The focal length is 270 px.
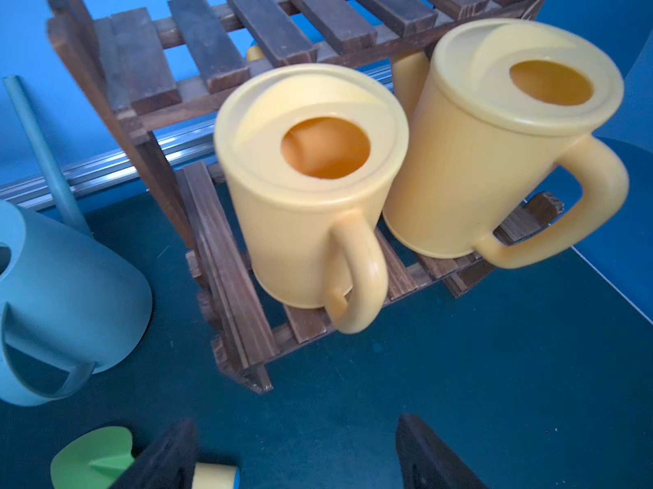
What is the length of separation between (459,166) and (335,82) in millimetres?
82

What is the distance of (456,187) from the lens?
172 millimetres

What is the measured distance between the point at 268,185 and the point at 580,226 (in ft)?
0.547

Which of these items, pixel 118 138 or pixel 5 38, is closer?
pixel 118 138

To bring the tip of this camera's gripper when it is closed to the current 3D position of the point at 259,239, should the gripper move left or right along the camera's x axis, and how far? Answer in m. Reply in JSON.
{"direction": "left", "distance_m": 0.023}

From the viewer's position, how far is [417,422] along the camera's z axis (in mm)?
85

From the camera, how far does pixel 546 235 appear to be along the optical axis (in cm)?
18.1

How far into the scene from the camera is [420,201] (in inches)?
7.66

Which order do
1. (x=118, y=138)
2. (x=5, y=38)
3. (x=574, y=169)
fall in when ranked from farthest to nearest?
1. (x=5, y=38)
2. (x=574, y=169)
3. (x=118, y=138)

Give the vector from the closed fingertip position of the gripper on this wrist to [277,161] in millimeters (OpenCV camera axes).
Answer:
(-10, -84, 15)

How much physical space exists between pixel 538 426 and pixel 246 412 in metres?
0.320

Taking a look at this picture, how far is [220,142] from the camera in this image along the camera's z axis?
0.109m

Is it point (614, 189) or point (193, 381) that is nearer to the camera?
point (614, 189)

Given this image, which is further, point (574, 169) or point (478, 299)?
point (478, 299)

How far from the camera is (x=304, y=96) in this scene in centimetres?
12.3

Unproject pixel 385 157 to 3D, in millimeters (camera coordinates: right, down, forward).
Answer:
(23, -33, 116)

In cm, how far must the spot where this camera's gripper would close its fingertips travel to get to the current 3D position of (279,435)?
24.6

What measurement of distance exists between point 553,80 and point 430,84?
0.064 meters

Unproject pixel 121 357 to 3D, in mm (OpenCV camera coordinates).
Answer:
(-247, 127, 300)

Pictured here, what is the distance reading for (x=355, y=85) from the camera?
0.126 metres

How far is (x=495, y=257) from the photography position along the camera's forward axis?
0.209 metres

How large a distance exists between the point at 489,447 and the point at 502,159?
11.73 inches

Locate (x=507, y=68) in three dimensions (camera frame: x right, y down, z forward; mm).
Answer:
(88, -81, 149)

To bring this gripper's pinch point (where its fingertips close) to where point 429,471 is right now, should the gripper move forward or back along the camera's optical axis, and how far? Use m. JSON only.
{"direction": "back", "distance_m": 0.024}

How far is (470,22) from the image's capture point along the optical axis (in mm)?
160

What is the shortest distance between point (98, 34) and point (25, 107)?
265 millimetres

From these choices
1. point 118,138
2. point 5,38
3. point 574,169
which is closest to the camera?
point 118,138
